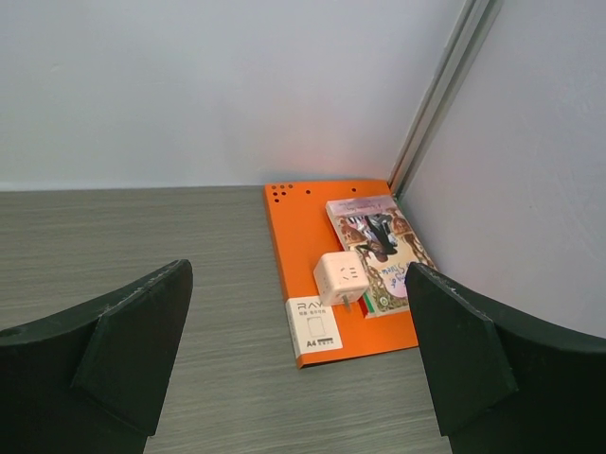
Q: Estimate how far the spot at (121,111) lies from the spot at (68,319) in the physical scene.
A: Approx. 51.6cm
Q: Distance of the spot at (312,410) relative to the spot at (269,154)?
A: Approx. 39.1cm
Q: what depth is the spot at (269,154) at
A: Approx. 62.1cm
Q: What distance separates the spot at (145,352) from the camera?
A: Approx. 10.7cm
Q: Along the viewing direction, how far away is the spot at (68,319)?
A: Approx. 8.5cm
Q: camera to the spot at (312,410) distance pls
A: Approx. 45.5cm
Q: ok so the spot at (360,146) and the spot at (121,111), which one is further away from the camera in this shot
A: The spot at (360,146)
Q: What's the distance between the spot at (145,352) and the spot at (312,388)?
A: Approx. 40.5cm
